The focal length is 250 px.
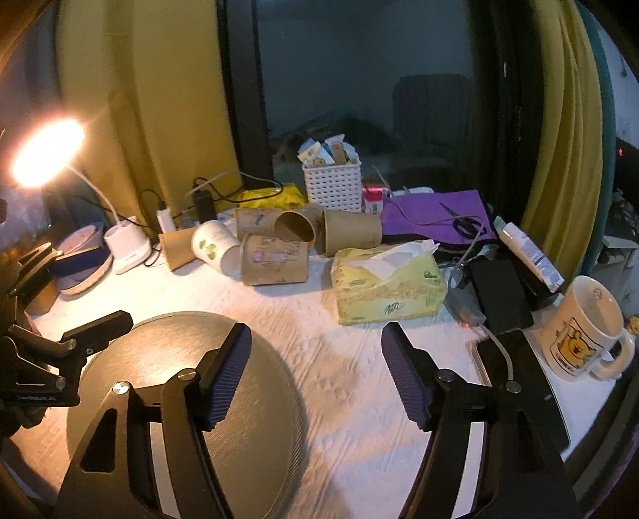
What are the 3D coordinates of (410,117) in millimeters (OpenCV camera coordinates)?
(271, -417, 586)

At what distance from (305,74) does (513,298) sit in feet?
1.883

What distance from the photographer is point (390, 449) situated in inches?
6.00

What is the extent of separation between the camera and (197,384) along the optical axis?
0.230 ft

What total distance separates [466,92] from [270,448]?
39.76 inches

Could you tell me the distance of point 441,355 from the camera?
0.217m

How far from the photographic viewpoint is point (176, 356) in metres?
0.241

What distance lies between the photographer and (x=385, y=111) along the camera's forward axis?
55.5 centimetres

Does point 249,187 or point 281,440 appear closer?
point 281,440

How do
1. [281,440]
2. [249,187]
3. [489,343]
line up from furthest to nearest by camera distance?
[249,187] → [489,343] → [281,440]

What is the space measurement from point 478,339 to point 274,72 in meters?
0.588

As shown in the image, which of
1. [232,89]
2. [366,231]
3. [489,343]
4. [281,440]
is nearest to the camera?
[281,440]

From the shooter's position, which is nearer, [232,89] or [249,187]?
[232,89]

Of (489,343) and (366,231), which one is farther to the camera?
(366,231)

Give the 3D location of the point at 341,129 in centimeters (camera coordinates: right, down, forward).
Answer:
(6.2, -32.7, 54.5)

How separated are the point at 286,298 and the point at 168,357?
0.559ft

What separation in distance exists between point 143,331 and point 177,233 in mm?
176

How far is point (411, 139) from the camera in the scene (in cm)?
63.0

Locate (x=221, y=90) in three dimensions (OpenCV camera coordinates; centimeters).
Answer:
(-16.9, -30.4, 33.6)

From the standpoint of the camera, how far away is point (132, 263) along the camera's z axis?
400mm

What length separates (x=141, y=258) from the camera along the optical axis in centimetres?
41.0

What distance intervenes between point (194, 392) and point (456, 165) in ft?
3.126

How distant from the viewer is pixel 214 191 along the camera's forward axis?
449mm
